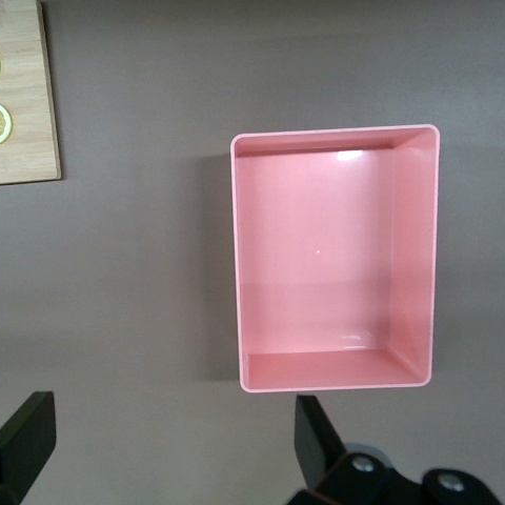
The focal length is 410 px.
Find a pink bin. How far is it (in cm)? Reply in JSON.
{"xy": [329, 263], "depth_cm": 59.3}
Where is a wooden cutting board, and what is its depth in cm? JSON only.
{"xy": [24, 116], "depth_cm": 56.6}
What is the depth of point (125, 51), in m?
0.56
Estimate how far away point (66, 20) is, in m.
0.55
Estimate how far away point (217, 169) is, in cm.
57.8
